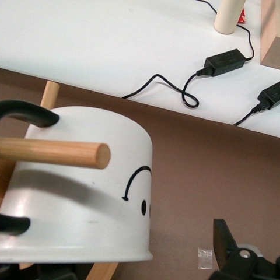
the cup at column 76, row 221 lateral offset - 35 mm left
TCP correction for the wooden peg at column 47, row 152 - 36 mm left / 65 mm up
